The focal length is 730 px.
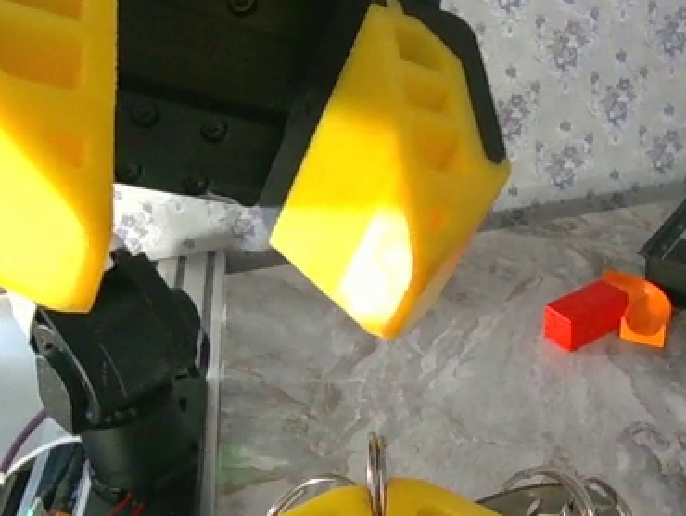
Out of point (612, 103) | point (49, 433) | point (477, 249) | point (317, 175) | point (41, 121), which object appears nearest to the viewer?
point (41, 121)

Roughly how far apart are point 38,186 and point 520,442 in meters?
0.429

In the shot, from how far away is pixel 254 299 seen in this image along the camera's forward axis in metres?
0.665

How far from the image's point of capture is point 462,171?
12.4cm

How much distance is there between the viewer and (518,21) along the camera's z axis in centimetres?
69.1

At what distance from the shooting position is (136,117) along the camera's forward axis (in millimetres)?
158

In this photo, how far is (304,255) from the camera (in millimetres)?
145

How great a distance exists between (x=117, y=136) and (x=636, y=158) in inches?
28.51

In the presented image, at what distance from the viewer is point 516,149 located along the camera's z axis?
0.754 metres

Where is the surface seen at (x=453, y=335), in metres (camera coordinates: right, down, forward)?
(0.089, 0.061, 0.579)

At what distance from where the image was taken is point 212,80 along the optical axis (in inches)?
6.26

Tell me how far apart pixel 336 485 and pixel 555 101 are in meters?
0.469

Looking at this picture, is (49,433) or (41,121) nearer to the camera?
(41,121)

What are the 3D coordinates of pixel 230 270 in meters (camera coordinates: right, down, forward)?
(-0.115, 0.012, 0.754)

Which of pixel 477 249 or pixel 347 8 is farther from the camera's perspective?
pixel 477 249

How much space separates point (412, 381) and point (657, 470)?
0.581ft

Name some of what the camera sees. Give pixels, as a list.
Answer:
- keyring (571, 500)

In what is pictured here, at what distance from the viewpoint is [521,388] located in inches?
20.14
